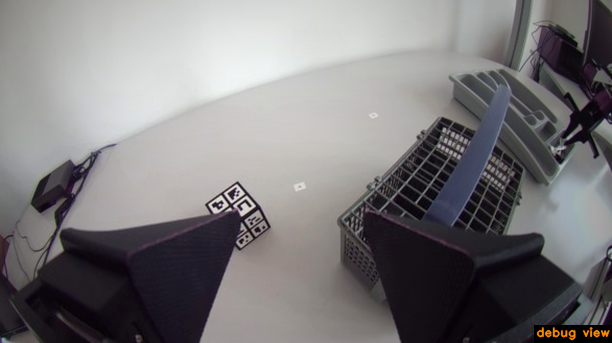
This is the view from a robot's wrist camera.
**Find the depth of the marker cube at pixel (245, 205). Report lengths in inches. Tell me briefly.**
Close to 12.0in.

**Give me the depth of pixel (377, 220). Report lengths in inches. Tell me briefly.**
3.7in, roughly.

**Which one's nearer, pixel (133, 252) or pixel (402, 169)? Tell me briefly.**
Looks like pixel (133, 252).

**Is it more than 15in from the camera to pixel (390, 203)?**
no

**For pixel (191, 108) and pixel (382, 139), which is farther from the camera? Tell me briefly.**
Pixel (191, 108), by depth.

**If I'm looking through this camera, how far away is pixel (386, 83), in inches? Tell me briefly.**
Looks like 22.6in.

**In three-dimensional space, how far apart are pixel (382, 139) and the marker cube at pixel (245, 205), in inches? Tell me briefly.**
~11.2in

